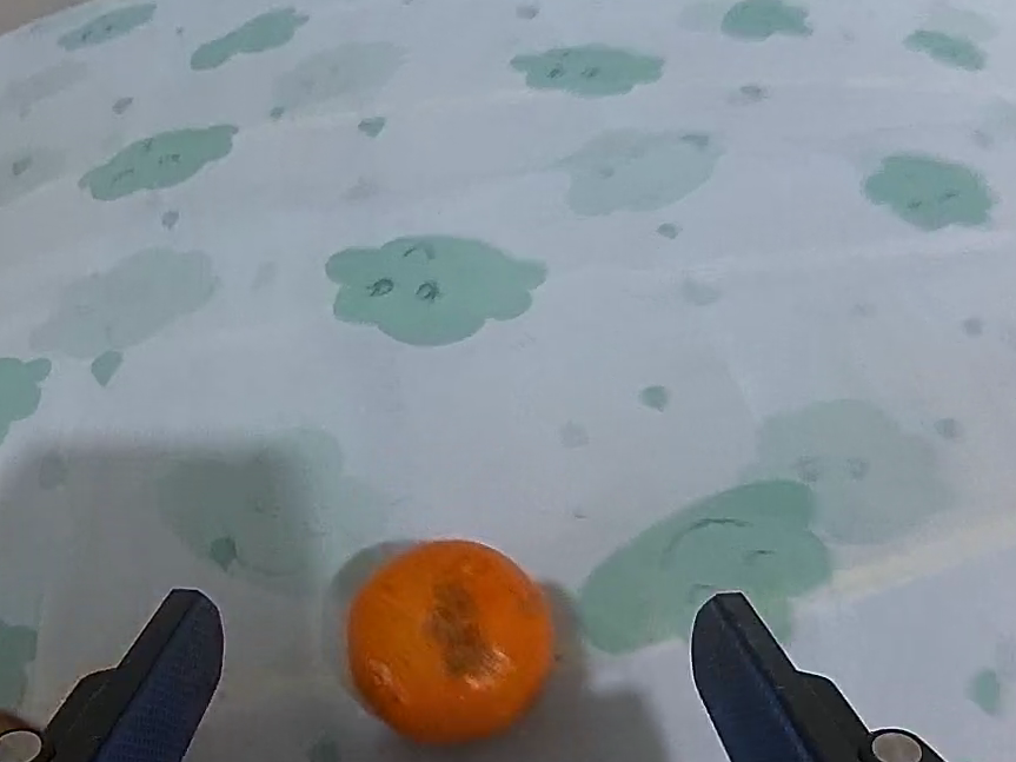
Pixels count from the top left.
### Ignore everything else; how wide is the orange at pixel (450, 641)?
1.6 in

### Which one is closer up, the orange at pixel (450, 641) or the desk at pixel (689, 267)?
the orange

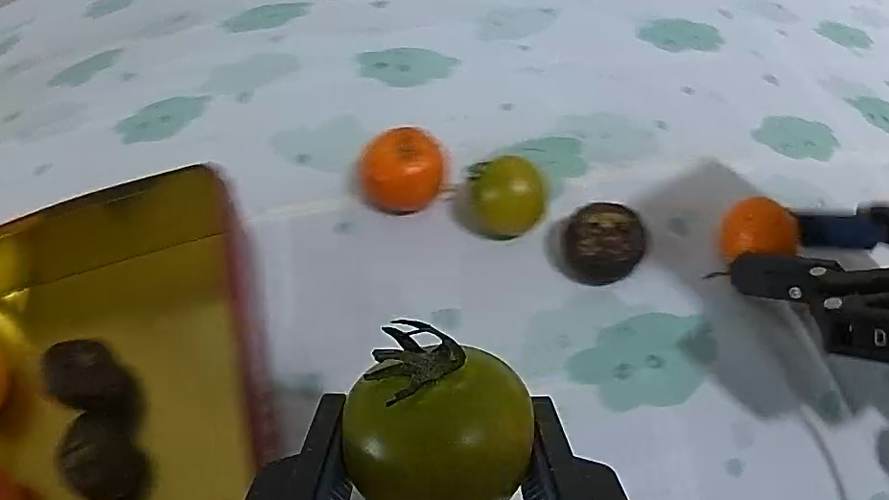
### Ignore everything else; how wide is the dark round fruit at pixel (606, 243)?
1.5 in

### Which one is closer up, the dark round fruit at pixel (606, 243) or the green tomato at pixel (436, 444)?
the green tomato

